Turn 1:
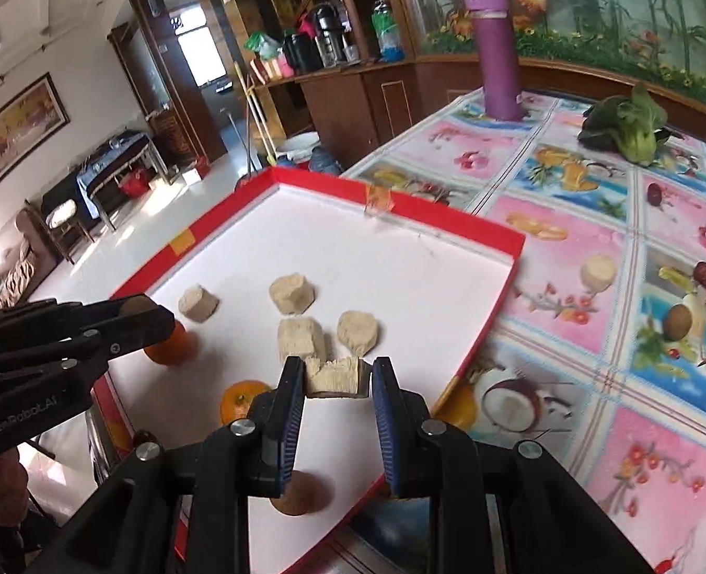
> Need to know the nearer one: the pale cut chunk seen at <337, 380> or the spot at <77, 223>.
Between the pale cut chunk seen at <337, 380> and the spot at <77, 223>, the one that comes first in depth is the pale cut chunk seen at <337, 380>.
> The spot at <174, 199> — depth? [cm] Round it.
The spot at <174, 199> has a depth from the camera of 273cm.
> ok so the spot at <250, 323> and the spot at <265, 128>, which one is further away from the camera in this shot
Of the two, the spot at <250, 323> and the spot at <265, 128>, the farther is the spot at <265, 128>.
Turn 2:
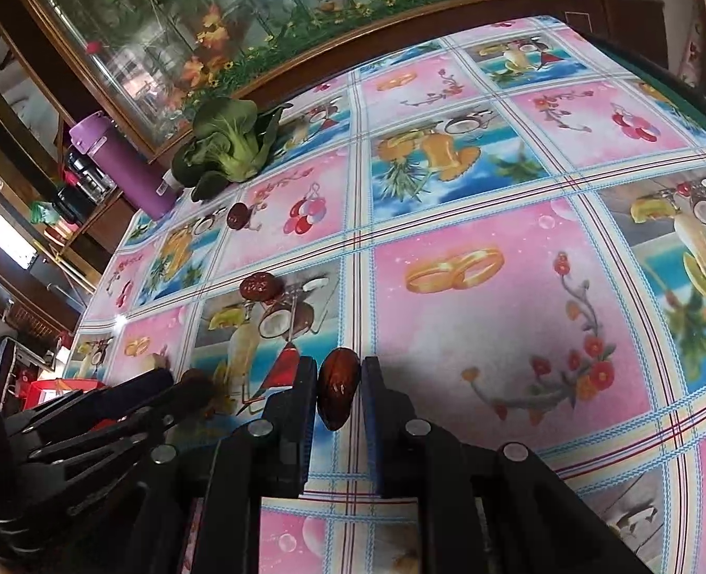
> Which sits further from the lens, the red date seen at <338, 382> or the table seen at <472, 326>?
Ranking the table seen at <472, 326> and the red date seen at <338, 382> by depth, the farther comes out as the table.
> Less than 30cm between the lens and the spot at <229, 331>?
Yes
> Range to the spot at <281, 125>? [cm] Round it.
In this image, the depth of the spot at <281, 125> is roughly 41cm.
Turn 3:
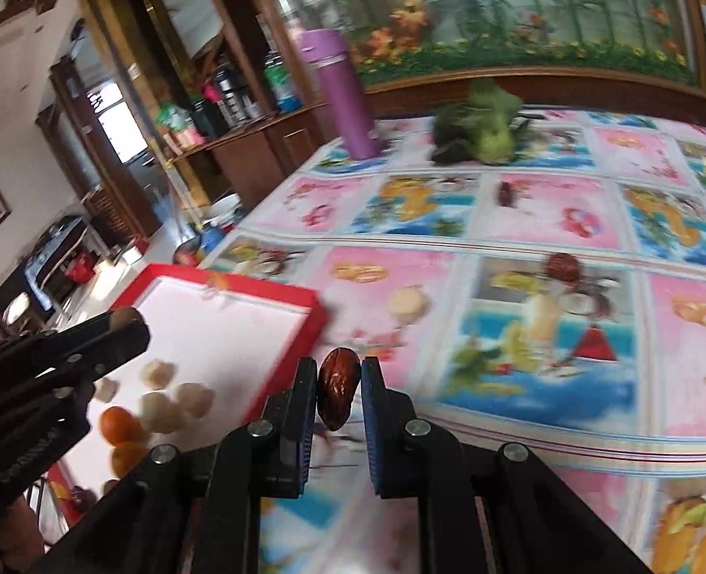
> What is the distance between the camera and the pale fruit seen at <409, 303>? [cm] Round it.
In this image, the depth of the pale fruit seen at <409, 303> is roughly 22cm.
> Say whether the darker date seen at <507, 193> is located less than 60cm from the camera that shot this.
Yes
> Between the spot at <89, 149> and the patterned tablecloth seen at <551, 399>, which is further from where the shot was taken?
When the patterned tablecloth seen at <551, 399> and the spot at <89, 149> are compared by camera distance, the farther is the spot at <89, 149>.
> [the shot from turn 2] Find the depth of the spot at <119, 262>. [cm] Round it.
Seen from the camera, the spot at <119, 262> lies at a depth of 42cm.
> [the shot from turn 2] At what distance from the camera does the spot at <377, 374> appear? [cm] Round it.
The distance from the camera to the spot at <377, 374> comes out to 10cm.
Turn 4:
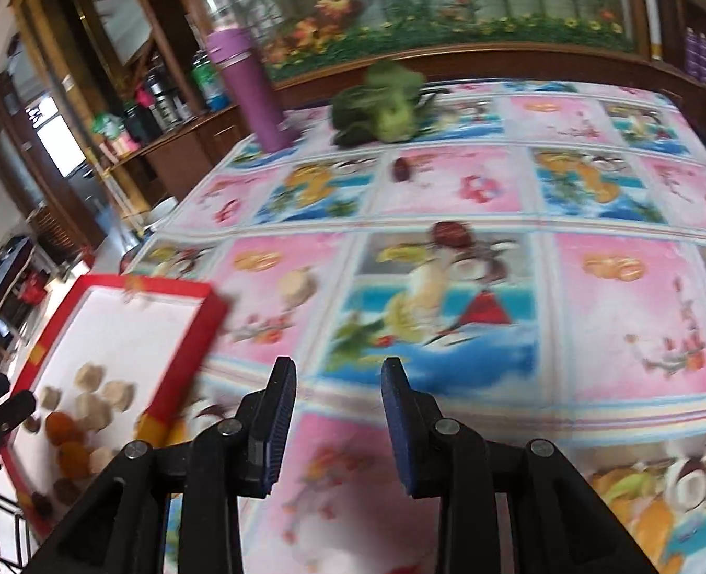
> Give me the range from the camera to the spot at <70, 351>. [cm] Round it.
The z-distance from the camera to the spot at <70, 351> is 26cm.
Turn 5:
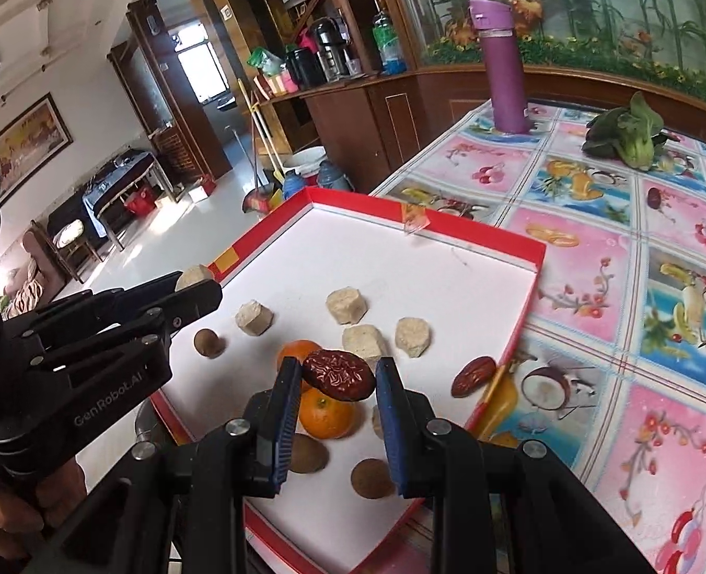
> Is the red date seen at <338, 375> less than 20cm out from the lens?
Yes
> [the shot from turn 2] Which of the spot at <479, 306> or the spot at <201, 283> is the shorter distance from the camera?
Between the spot at <201, 283> and the spot at <479, 306>, the nearer to the camera turns out to be the spot at <479, 306>.
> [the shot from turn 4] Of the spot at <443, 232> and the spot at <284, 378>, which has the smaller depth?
Of the two, the spot at <443, 232> and the spot at <284, 378>, the one nearest the camera is the spot at <284, 378>.
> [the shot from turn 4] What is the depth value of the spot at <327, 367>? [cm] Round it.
The spot at <327, 367> appears at a camera distance of 19cm.
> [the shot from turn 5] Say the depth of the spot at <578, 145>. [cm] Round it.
The range from the camera to the spot at <578, 145> is 35cm.
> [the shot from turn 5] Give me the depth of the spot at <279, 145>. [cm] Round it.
The distance from the camera to the spot at <279, 145> is 200cm.
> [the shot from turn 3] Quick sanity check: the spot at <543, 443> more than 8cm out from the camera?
Yes
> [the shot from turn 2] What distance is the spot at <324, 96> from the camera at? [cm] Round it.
The camera depth at the spot at <324, 96> is 39cm.
